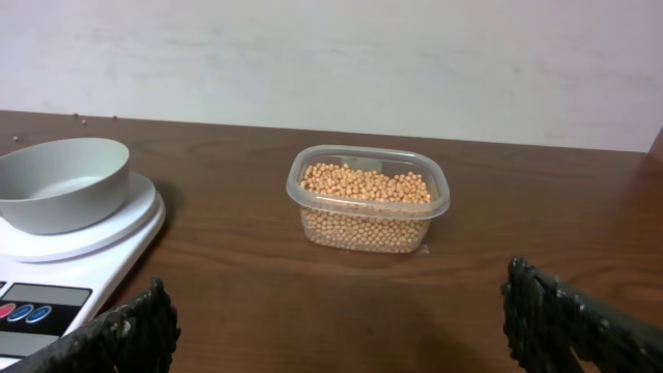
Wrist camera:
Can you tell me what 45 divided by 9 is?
It's 5.
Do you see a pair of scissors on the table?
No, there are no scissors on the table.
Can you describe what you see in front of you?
A clear plastic tub of small round tan beads or beans sits on a dark brown wooden table, with a pale bowl on a white scale to the left and a plain white wall behind.
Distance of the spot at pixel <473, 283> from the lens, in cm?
32.2
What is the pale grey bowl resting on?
The pale grey bowl is resting on a white scale.
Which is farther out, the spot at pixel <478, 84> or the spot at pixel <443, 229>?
spot at pixel <478, 84>
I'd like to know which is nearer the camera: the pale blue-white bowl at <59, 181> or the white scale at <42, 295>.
white scale
